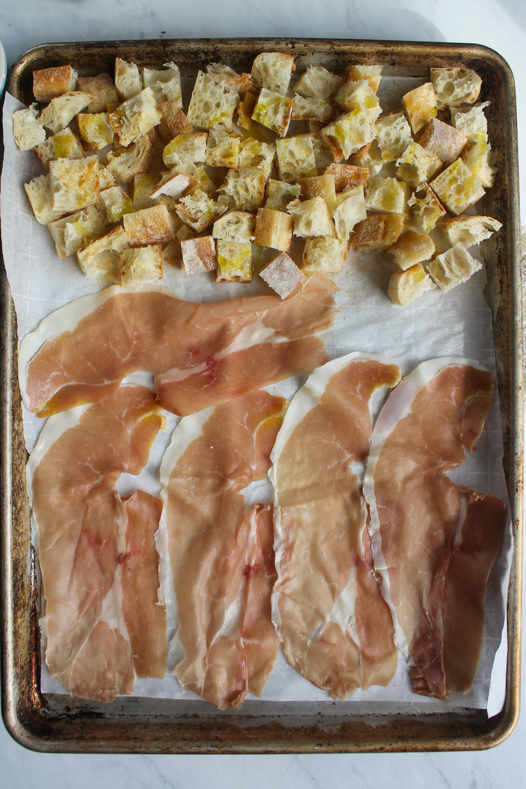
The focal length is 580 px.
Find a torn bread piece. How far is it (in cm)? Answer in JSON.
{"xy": [453, 268], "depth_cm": 36.4}
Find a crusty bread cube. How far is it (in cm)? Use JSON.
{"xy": [469, 229], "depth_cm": 36.2}
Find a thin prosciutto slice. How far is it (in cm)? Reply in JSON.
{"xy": [330, 532], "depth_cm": 37.5}
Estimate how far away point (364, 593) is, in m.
0.376
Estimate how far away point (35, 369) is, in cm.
36.9
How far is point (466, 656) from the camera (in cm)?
36.9
